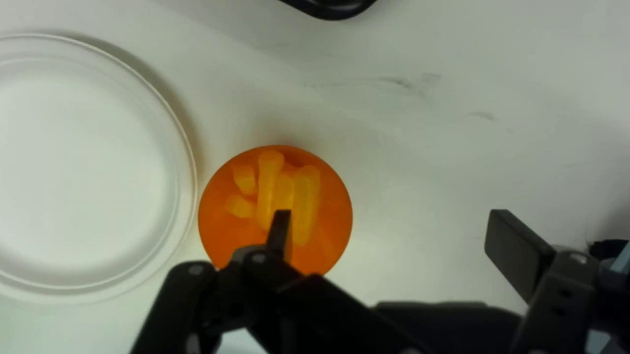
At what distance from the camera does the orange cup at (334, 211) appear (cm)? Roughly is fine. Say it as you would aloud. twenty centimetres
Measure the straight-line distance from the spot at pixel (500, 203) to the white plate at (74, 162). [cm] Roughly is fine. Say it as you would aloud. thirty-one centimetres
What's the range from the camera to the white plate at (74, 162) (cm)? Roughly is fine. Say it as you would aloud. twenty-four centimetres
how far away is the spot at pixel (107, 155) from the camera in this shot
[cm] Roughly is fine. Say it as you would aloud. twenty-four centimetres
What's the z-distance of the spot at pixel (28, 306) from the camera (cm)? Roughly is fine. Say it as you would aloud. twenty-seven centimetres
